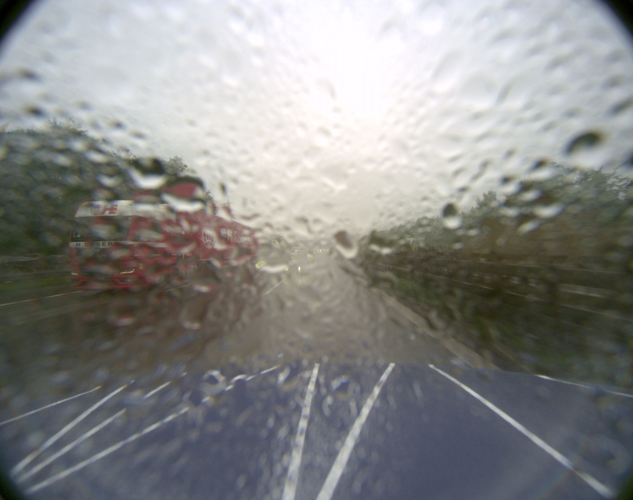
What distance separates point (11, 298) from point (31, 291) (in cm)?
181

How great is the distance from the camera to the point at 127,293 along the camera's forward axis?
31.8ft

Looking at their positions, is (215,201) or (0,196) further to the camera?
(215,201)

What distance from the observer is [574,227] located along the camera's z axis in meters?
3.86

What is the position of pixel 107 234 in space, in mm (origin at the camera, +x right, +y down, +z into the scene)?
(-9098, -798, 9596)

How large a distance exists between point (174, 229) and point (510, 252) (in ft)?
40.9

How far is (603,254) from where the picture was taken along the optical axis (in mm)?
3157

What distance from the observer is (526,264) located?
4152mm

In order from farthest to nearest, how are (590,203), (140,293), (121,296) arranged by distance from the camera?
(590,203), (140,293), (121,296)

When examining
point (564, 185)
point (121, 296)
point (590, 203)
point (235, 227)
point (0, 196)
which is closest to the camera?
point (121, 296)

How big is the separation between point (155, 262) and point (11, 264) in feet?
50.3

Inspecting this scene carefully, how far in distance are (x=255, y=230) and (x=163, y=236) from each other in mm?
13197

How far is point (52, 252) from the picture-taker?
19.3m

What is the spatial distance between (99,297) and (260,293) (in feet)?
20.8

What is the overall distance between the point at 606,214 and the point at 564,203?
15.6ft

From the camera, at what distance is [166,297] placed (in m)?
8.42

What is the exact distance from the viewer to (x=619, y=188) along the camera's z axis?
23658mm

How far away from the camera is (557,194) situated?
2915cm

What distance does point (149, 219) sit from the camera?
30.1 ft

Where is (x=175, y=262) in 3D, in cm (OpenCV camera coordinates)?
(-679, 49, 1059)

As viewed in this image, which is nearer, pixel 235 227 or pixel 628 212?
pixel 235 227

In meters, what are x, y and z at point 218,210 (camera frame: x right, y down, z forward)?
(-18.12, -7.76, 40.77)

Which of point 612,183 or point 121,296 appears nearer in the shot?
point 121,296
